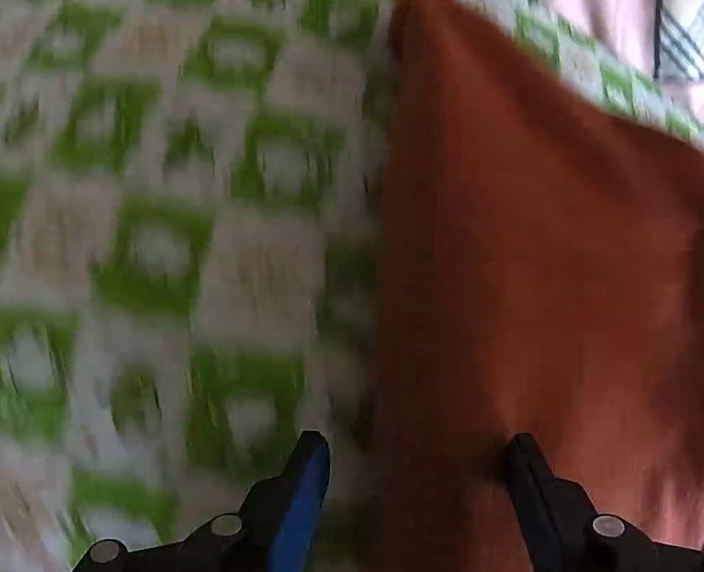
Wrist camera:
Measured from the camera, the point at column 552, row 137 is seventeen centimetres away.
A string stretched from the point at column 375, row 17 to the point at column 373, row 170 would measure nine centimetres.
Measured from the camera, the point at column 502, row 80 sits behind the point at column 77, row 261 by five centimetres.
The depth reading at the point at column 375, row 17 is nineteen centimetres.
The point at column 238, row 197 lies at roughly fifteen centimetres from the camera.
